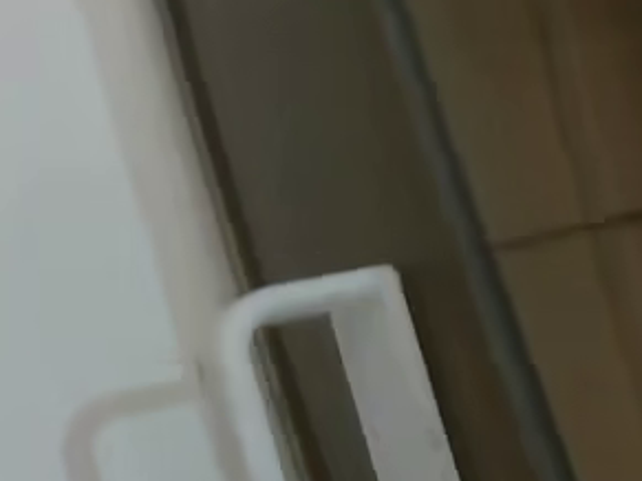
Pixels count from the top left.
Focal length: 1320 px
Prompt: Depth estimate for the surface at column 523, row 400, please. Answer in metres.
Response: approx. 0.197 metres

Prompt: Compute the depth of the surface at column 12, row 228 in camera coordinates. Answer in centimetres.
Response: approx. 26.4 centimetres

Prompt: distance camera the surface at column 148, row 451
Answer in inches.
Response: approx. 10.3 inches

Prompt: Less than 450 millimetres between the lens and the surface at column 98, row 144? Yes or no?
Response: yes

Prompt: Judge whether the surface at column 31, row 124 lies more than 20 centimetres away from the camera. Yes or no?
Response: yes

